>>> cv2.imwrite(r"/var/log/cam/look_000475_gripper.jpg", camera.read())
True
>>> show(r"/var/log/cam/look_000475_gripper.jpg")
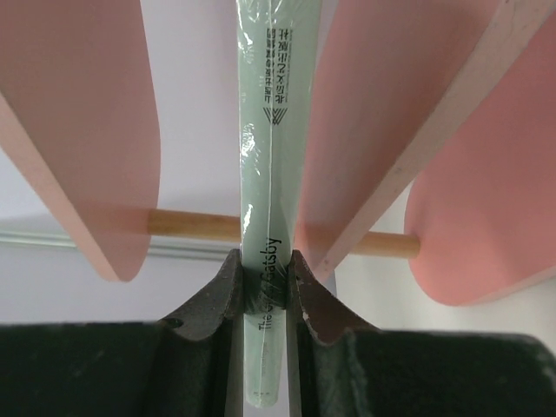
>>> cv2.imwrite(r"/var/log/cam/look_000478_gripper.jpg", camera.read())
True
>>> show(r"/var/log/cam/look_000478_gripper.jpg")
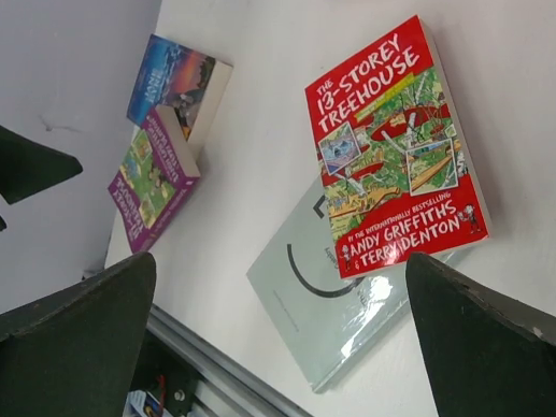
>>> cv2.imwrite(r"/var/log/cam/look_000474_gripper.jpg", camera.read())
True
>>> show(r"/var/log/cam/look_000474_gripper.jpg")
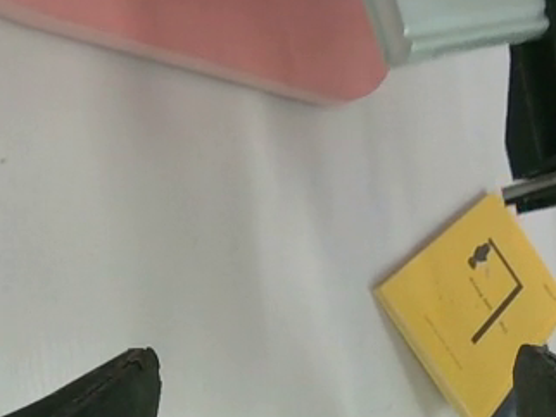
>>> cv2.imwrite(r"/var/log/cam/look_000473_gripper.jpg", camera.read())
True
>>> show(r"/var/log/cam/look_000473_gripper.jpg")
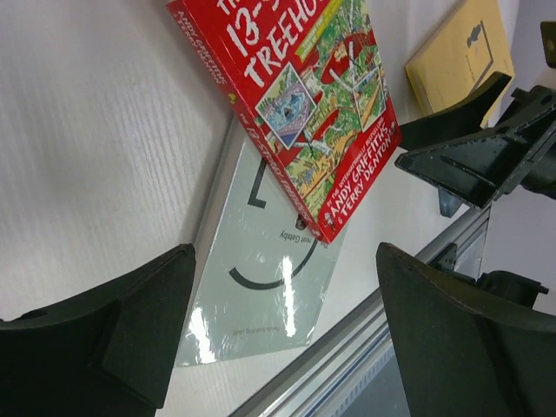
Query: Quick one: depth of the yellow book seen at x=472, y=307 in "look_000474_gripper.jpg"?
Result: The camera is 23.6 inches from the yellow book seen at x=472, y=307 in "look_000474_gripper.jpg".
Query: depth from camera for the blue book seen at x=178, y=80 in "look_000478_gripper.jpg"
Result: Roughly 24.4 inches.
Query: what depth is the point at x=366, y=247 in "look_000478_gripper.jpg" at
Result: 14.0 inches, roughly.
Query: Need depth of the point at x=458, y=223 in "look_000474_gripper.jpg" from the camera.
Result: Roughly 25.2 inches.
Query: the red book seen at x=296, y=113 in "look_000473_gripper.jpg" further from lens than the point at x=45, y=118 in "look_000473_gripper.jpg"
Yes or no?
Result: yes
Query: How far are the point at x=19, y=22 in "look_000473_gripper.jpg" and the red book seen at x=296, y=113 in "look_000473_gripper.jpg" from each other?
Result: I'd say 5.6 inches.
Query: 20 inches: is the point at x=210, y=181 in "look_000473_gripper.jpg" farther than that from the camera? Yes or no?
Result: no
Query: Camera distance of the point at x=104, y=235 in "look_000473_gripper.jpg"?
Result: 7.3 inches, roughly.
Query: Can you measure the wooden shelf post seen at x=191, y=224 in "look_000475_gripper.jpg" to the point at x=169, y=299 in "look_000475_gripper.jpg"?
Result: They're about 18.1 inches apart.
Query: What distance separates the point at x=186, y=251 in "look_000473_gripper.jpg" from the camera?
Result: Estimated at 5.4 inches.
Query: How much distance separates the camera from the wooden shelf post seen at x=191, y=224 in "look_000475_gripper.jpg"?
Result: Roughly 14.7 inches.
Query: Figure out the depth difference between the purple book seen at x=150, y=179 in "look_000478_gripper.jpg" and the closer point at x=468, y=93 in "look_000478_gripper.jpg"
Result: The purple book seen at x=150, y=179 in "look_000478_gripper.jpg" is 10.5 inches farther back.
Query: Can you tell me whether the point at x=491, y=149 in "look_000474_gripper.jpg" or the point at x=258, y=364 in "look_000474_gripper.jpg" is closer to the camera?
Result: It's the point at x=258, y=364 in "look_000474_gripper.jpg".
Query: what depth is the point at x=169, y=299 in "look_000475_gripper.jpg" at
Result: It's about 30.1 inches away.
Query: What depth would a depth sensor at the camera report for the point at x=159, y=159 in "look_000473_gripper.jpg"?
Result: It's 7.8 inches away.
